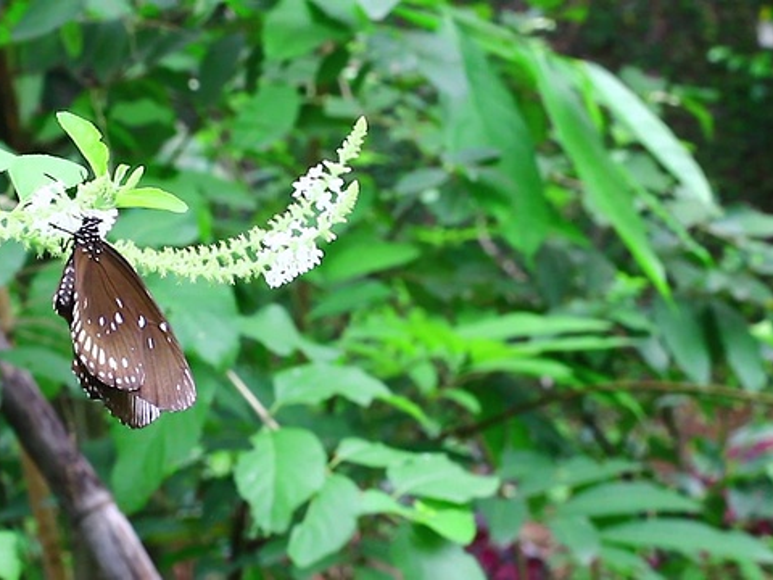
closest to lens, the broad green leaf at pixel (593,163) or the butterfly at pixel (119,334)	the butterfly
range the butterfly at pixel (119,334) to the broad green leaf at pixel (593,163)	0.541 m
